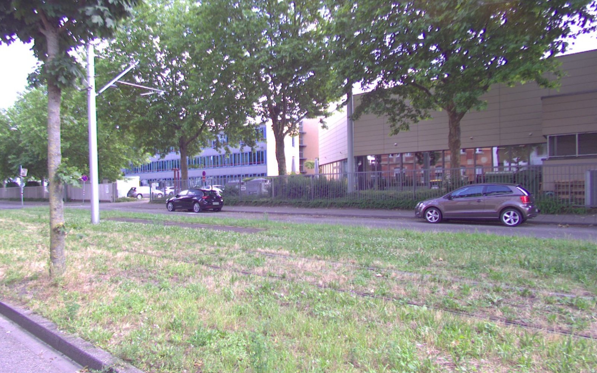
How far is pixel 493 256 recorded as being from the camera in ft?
22.0

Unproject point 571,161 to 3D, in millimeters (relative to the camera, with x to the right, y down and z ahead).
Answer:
(12400, -1134, 18267)

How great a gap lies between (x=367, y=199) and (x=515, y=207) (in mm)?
8392

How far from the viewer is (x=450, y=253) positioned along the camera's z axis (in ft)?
24.0

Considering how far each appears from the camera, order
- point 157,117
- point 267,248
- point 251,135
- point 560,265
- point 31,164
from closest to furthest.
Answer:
point 560,265
point 267,248
point 251,135
point 157,117
point 31,164

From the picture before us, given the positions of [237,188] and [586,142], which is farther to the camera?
[237,188]

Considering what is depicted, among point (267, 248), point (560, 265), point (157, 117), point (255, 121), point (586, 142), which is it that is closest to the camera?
point (560, 265)

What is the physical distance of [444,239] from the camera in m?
9.26

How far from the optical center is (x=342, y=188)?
22670 millimetres

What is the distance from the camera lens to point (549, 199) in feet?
52.8

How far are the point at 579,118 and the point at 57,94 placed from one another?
67.9ft

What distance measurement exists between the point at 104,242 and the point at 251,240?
3871mm

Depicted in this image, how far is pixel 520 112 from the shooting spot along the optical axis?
2330 centimetres

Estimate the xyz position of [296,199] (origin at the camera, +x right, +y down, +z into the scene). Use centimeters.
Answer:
(-17, 84, 2424)

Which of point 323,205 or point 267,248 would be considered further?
point 323,205

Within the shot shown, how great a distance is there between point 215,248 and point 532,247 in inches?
262

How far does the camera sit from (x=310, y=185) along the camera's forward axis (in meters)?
23.9

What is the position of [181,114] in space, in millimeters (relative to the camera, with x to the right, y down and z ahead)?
(-9797, -5830, 30813)

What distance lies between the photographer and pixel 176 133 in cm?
2794

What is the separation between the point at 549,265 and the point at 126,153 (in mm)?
39836

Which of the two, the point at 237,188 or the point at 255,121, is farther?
the point at 255,121

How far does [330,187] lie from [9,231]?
1611cm

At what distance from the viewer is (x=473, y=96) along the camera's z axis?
554 inches
